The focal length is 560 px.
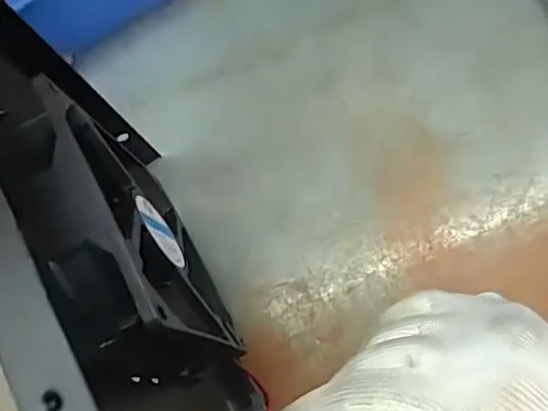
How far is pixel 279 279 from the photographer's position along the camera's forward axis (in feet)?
0.885

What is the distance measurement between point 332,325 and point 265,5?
19.0cm

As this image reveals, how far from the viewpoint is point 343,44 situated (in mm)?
316

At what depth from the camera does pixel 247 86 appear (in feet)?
1.054

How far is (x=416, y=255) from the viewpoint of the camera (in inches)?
10.50

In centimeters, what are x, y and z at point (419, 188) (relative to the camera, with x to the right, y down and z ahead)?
(7.3, -0.9, 27.7)

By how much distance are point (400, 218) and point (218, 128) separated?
110 millimetres

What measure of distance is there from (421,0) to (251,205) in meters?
0.151

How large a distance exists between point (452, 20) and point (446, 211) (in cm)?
11.3

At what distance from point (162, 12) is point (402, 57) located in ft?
0.465

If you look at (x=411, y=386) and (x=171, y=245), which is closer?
(x=411, y=386)

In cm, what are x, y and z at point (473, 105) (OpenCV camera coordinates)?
(10.6, -5.4, 28.8)

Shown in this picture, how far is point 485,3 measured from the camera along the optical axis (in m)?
0.307

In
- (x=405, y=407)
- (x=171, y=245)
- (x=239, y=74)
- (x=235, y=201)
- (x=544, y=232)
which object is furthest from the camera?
(x=239, y=74)

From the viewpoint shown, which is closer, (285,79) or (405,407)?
(405,407)

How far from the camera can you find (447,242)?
266mm

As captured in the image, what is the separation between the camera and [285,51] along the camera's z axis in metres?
0.324

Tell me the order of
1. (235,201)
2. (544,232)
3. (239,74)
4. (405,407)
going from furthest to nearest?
(239,74) → (235,201) → (544,232) → (405,407)

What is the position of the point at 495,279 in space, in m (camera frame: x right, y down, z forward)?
(0.104, 0.035, 0.251)

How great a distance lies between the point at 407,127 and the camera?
0.288 metres

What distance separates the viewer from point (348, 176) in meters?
0.289

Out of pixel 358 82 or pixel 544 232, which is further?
pixel 358 82
